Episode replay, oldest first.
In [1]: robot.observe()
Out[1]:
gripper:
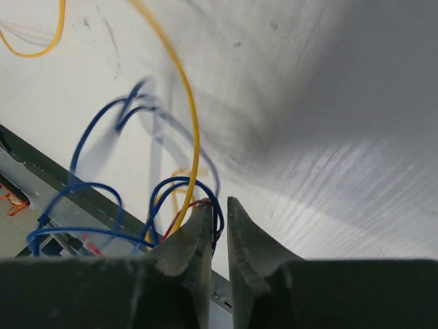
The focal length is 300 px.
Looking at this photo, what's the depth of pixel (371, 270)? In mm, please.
31 mm
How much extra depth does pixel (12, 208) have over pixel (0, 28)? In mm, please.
2388 mm
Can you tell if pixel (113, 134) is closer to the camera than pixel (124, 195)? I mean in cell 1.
Yes
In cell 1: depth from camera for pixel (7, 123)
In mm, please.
356 mm
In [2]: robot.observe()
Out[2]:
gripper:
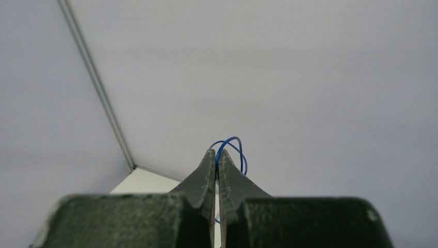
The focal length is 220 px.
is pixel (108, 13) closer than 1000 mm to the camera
Yes
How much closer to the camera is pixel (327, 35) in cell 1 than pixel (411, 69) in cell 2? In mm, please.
332 mm
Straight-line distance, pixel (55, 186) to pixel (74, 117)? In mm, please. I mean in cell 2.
262 mm
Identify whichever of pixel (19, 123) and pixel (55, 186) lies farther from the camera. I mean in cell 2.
Pixel (55, 186)
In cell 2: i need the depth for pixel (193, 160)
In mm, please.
875 mm
